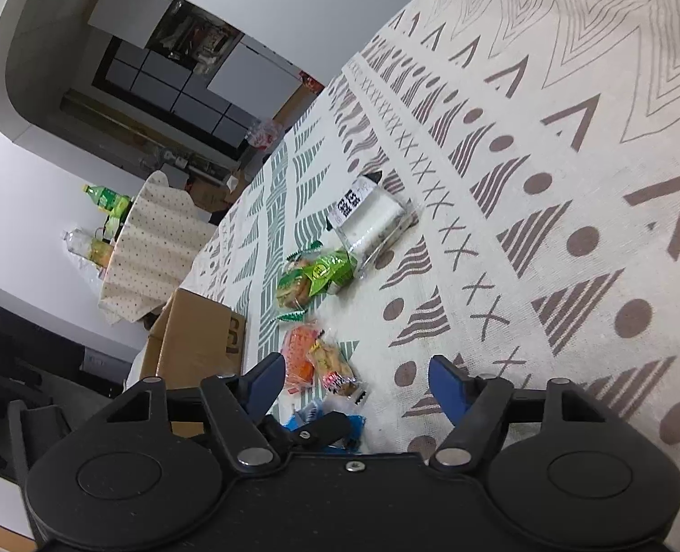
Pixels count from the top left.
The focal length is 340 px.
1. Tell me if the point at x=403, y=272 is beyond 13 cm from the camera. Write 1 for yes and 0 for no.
1
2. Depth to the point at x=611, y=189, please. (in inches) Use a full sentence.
The distance between the lens and the point at x=611, y=189 is 5 in.
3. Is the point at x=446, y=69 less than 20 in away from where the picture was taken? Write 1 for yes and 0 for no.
1
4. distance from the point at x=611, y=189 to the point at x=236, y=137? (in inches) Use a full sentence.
Between the point at x=611, y=189 and the point at x=236, y=137, the distance is 141 in.
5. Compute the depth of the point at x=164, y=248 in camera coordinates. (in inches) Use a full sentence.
The camera is separated from the point at x=164, y=248 by 39 in.
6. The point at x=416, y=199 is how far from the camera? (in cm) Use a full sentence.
In camera coordinates, the point at x=416, y=199 has a depth of 24 cm.
